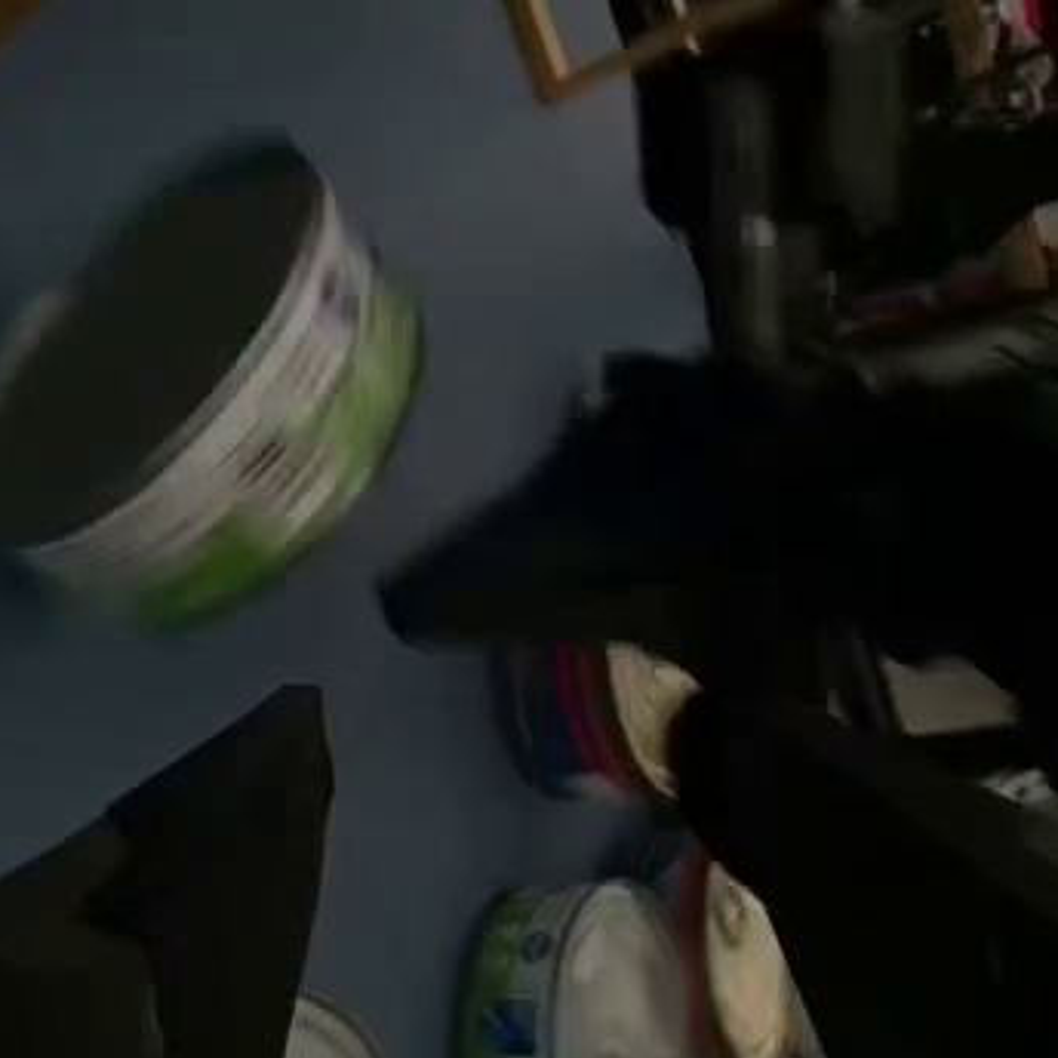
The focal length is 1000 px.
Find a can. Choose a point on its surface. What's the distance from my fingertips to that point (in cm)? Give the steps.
Where the fingertips would meet: at (532, 737), depth ≈ 11.0 cm
Can: at (198, 389), depth ≈ 15.1 cm
Forward = object depth - fingertip depth = 15.1 - 11.0 = 4.1 cm
Right of the fingertips ≈ -4.7 cm
Down from the fingertips ≈ -4.5 cm
Straight-line distance = √(forward² + right² + down²) = √(4.1² + (-4.7)² + (-4.5)²) = 7.7 cm
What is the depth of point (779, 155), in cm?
18.3
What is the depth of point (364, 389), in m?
0.16
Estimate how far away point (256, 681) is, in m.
0.25
